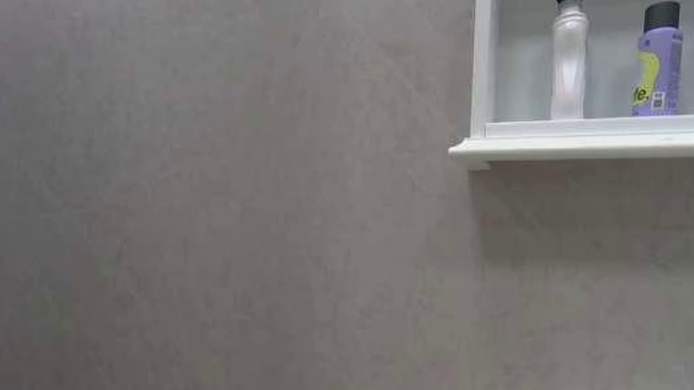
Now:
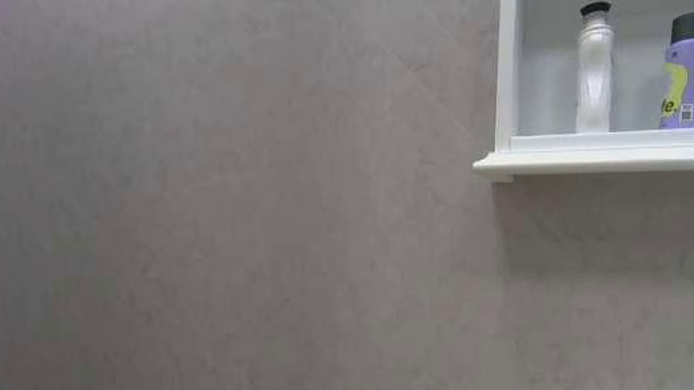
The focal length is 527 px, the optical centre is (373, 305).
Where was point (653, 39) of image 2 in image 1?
[624, 29]
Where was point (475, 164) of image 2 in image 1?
[452, 150]
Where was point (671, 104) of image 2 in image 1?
[644, 92]
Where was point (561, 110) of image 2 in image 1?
[535, 98]
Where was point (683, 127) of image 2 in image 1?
[655, 115]
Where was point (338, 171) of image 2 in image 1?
[315, 158]
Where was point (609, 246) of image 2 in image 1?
[583, 234]
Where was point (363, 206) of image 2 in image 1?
[340, 193]
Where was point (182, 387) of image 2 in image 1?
[156, 377]
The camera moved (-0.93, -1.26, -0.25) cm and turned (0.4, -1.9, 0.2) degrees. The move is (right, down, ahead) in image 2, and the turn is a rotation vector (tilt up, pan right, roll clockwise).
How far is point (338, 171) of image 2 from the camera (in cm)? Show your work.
Match in image 1: (315, 158)
Lens distortion: small
With the camera's turn undone = (315, 158) rotated by (-0.4, 1.9, -0.2) degrees = (332, 163)
Parallax in y = 163 − 171 = -8 px, too small to triangulate
Depth ≈ 79.6 cm
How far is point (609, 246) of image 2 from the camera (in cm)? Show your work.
Match in image 1: (583, 234)
Lens distortion: small
With the camera's turn undone = (583, 234) rotated by (-0.4, 1.9, -0.2) degrees = (603, 236)
Parallax in y = 236 − 246 = -10 px
Pixels from centre = 236 − 305 = -69 px
Depth = (focal length × move down − pixels from centre × move ahead) / parallax = (527 × (-1.26) − (-69) × (-0.25)) / (-10) = (-664.02 − 17.25) / (-10) = -681.27 / (-10) = 68.1 cm
